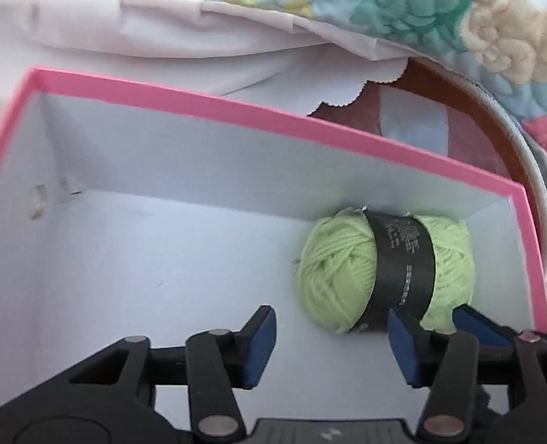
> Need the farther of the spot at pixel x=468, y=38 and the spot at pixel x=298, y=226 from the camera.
spot at pixel x=298, y=226
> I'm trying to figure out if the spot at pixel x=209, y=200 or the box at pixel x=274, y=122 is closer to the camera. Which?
box at pixel x=274, y=122
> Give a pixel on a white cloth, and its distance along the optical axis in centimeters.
x=93, y=42, 18.0 centimetres
